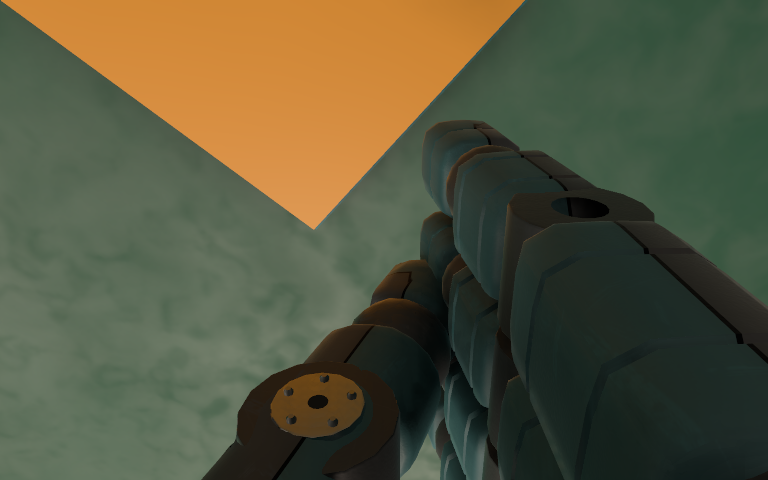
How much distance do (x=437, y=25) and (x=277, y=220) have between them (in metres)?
0.17

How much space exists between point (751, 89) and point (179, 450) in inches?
19.70

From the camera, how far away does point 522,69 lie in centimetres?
33.7

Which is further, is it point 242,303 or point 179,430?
point 179,430

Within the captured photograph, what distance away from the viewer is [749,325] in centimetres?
6.2

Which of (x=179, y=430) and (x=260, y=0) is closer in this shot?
(x=260, y=0)

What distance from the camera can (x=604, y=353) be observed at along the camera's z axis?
0.205 ft

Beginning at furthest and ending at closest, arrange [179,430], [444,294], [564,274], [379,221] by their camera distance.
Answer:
[179,430], [379,221], [444,294], [564,274]

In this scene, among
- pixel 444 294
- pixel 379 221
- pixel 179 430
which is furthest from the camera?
pixel 179 430

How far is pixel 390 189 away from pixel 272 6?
141 millimetres

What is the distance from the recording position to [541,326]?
0.08 meters

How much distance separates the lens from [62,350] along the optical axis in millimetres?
417

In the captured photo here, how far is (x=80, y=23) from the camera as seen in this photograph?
26.6 cm

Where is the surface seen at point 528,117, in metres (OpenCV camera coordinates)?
(0.091, -0.077, 0.352)

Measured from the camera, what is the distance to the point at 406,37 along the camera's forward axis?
277 mm

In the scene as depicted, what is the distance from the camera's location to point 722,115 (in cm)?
35.7

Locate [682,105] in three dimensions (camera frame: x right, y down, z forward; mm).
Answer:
(188, -85, 353)

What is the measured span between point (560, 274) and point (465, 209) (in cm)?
4.6

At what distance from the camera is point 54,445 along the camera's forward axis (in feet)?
1.51

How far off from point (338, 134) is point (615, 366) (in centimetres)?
25.2

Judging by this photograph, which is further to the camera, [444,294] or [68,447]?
[68,447]

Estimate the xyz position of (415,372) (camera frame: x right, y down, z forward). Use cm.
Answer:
(0.7, 3.0, 12.7)

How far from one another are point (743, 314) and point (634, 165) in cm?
33.5
